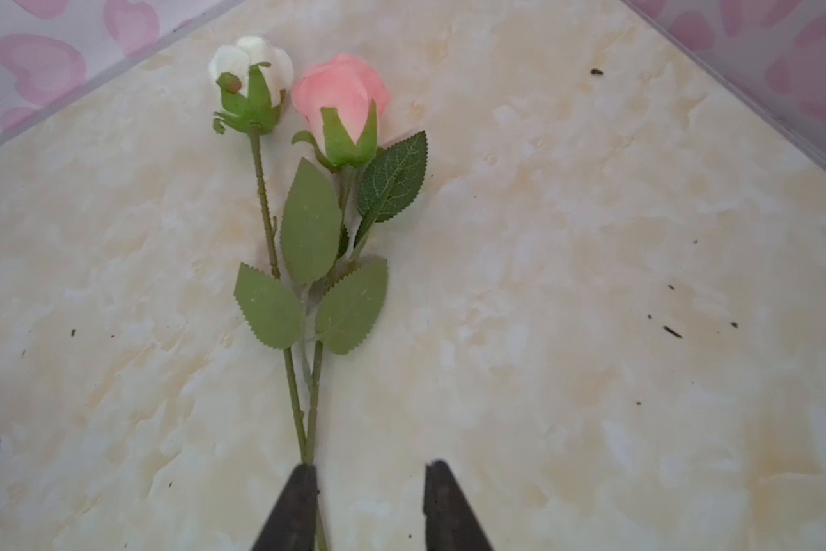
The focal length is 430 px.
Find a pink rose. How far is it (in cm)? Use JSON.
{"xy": [339, 91], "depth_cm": 23.8}
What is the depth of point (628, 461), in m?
0.19
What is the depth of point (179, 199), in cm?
28.8
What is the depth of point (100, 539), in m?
0.22
